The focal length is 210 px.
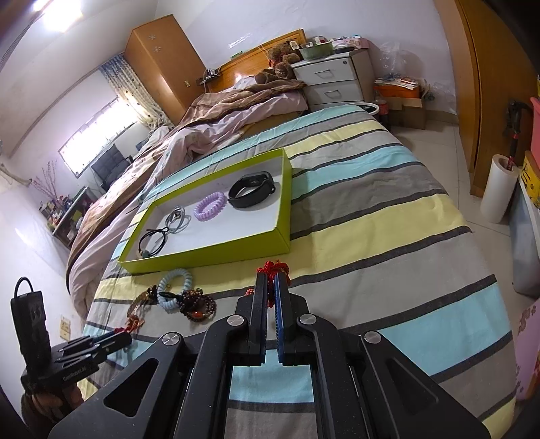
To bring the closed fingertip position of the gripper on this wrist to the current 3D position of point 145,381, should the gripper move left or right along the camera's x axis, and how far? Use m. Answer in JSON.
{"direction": "left", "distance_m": 0.044}

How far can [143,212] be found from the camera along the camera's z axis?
448 mm

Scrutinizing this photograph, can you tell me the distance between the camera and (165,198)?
1.176 ft

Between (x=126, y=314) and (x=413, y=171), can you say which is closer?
(x=413, y=171)

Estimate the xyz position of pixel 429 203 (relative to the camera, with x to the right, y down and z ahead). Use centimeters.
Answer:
(15.2, -2.2, 15.1)

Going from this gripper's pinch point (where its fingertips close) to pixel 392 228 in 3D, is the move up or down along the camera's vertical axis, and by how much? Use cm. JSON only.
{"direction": "up", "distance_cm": 3.5}

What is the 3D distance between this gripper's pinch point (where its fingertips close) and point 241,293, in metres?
0.06

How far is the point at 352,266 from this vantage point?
0.15 m

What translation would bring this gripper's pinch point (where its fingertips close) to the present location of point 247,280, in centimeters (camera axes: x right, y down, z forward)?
(-2.1, 1.4, 6.0)

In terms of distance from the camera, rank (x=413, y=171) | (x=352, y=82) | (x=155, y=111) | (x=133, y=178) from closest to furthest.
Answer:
1. (x=413, y=171)
2. (x=352, y=82)
3. (x=133, y=178)
4. (x=155, y=111)

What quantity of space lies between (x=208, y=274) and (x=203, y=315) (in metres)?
0.05

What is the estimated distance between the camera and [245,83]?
60.30 inches

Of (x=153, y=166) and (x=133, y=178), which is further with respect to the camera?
(x=133, y=178)

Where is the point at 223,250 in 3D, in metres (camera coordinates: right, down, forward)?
(-0.043, 0.022, 0.193)

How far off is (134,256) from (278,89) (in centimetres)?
118.6

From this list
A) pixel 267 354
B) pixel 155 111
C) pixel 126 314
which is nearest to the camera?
pixel 267 354

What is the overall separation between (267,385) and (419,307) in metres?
0.12

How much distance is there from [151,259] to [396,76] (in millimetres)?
1609

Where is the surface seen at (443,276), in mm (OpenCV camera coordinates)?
(129, 36, 109)

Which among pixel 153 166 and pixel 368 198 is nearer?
pixel 368 198

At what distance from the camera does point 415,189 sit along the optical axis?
16.8 centimetres

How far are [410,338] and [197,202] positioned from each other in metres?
0.34

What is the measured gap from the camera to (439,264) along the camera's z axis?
11.6 centimetres

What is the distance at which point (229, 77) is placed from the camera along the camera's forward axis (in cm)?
180.5

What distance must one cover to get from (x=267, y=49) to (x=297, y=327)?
1998 mm

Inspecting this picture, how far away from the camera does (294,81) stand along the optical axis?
1066 millimetres

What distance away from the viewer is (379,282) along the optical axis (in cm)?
13.5
